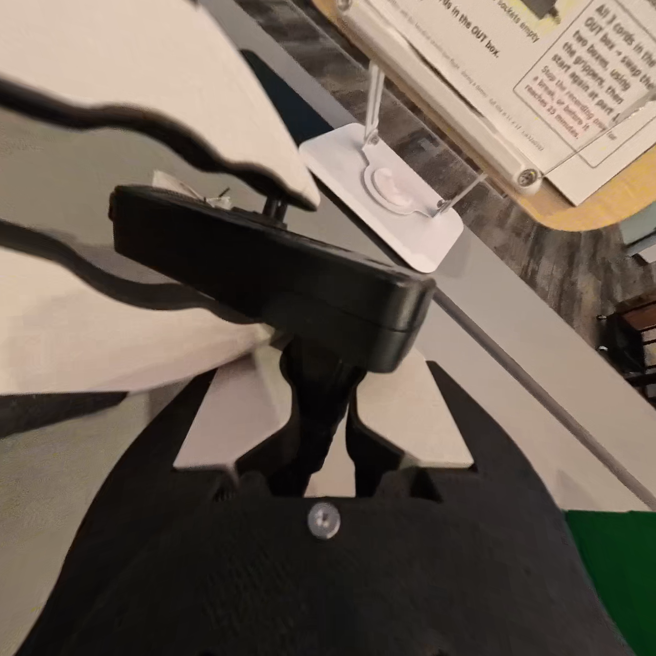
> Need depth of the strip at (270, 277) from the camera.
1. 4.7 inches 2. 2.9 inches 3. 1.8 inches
2
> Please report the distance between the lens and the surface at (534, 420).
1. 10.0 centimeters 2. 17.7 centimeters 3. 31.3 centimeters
3
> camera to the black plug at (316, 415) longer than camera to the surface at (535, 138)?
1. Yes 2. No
2
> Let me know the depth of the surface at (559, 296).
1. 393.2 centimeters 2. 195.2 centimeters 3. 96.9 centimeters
2
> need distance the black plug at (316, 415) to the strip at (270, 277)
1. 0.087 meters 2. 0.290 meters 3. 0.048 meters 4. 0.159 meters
3
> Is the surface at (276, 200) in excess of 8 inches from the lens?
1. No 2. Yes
1
